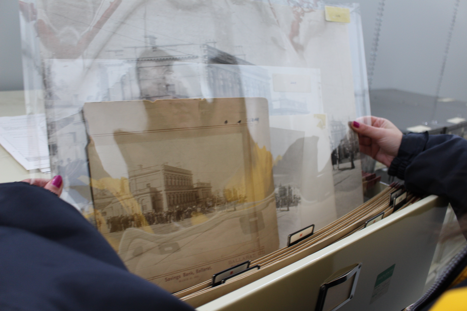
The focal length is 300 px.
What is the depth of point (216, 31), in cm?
48.4
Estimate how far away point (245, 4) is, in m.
0.503
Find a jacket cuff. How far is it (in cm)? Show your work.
Location: (407, 153)
Opposite edges: (392, 175), (426, 131)
Span in the image = √((426 - 392)² + (175 - 131)²) = 56 px
Real span ≈ 10.7 cm
Depth = focal length × real span / span in the image = 300 × 10.7 / 56 = 57.3 cm
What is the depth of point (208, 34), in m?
0.478
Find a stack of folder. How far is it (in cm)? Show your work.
Location: (301, 248)
Opposite edges: (187, 302), (413, 194)
Span in the image = √((413 - 187)² + (302 - 194)²) = 250 px
Real span ≈ 34.7 cm
Depth = focal length × real span / span in the image = 300 × 34.7 / 250 = 41.6 cm
